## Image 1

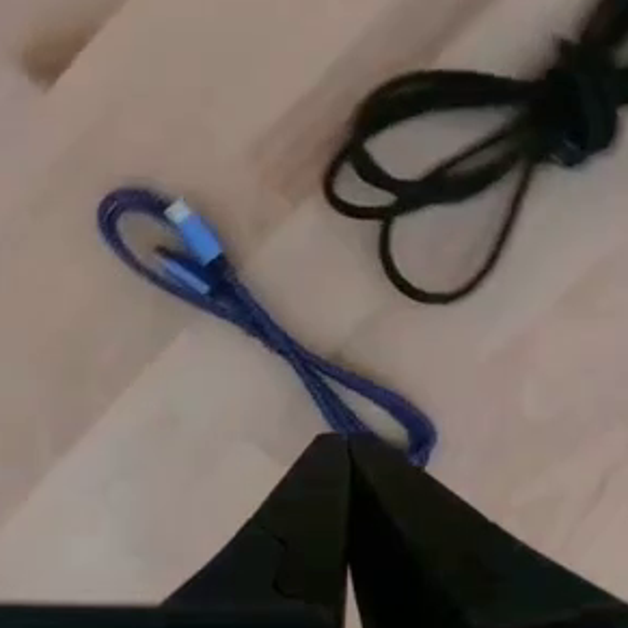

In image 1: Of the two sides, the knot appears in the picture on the right.
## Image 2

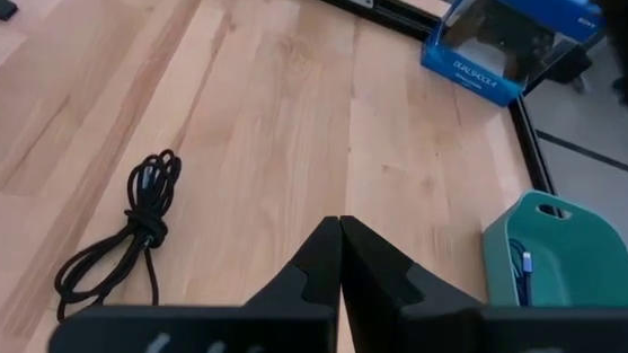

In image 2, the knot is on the left.
